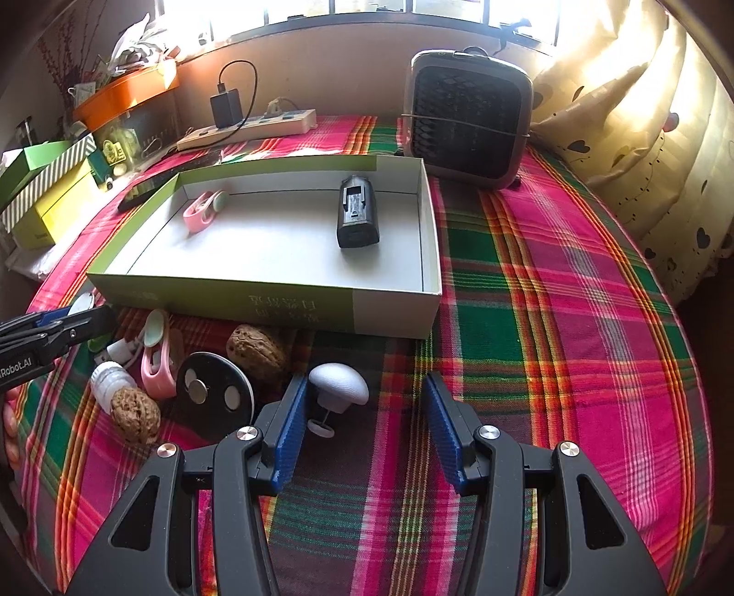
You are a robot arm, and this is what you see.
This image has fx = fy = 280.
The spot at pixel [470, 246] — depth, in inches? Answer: About 7in
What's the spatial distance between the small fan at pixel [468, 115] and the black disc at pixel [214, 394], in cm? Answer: About 27cm
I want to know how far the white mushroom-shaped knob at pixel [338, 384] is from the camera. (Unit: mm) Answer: About 104mm
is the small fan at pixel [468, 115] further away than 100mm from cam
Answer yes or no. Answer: Yes
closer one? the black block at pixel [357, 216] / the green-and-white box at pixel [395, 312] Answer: The green-and-white box
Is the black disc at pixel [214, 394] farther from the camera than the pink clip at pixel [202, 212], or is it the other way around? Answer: The pink clip
